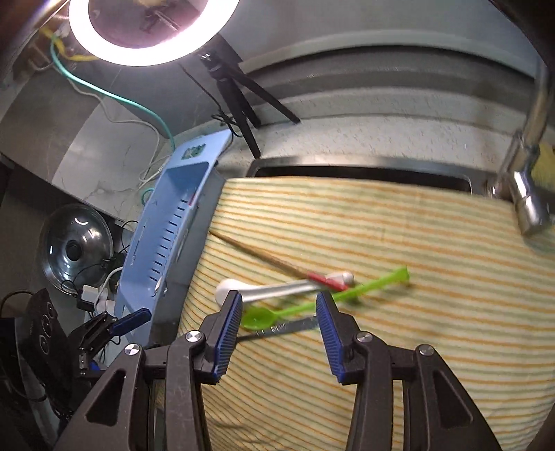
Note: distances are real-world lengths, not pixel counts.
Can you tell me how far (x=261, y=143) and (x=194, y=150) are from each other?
12.8cm

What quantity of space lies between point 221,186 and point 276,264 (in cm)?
15.9

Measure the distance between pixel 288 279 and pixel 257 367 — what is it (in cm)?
10.2

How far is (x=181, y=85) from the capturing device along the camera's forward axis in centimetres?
32.9

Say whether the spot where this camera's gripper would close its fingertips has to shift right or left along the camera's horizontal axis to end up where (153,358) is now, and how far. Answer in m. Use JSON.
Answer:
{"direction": "left", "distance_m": 0.051}

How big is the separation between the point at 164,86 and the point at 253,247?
42.3cm

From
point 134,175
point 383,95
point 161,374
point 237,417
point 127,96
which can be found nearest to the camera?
point 161,374

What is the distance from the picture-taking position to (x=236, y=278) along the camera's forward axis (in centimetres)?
25.2

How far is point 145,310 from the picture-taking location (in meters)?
0.202

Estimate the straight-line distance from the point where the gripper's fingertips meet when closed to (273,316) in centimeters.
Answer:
8.6

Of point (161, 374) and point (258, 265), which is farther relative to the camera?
point (258, 265)

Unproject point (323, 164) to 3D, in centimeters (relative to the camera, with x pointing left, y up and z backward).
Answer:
(-6.4, 11.0, -29.0)

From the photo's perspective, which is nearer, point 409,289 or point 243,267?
point 409,289

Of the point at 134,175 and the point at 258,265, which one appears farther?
the point at 134,175

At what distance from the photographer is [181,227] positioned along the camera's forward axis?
0.854ft

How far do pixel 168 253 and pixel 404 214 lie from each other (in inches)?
15.88

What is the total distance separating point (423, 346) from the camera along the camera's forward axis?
6.5 centimetres

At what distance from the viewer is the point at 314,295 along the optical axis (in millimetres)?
200

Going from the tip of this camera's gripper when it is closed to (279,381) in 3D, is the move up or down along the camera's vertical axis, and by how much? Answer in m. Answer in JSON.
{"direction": "down", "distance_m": 0.105}

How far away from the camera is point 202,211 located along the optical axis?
0.289m

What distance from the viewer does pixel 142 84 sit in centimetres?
32.3

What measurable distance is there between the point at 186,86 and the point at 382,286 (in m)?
0.489

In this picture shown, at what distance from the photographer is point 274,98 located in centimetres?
30.0

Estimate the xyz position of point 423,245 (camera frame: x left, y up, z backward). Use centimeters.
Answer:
(-13.0, -0.4, -16.2)

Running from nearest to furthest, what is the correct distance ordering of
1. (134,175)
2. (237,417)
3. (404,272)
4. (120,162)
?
(404,272) < (237,417) < (120,162) < (134,175)

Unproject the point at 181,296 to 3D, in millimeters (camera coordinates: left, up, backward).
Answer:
(142, -82, -284)

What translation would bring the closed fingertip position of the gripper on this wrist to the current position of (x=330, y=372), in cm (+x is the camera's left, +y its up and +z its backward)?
(-4.6, -8.3, -3.5)
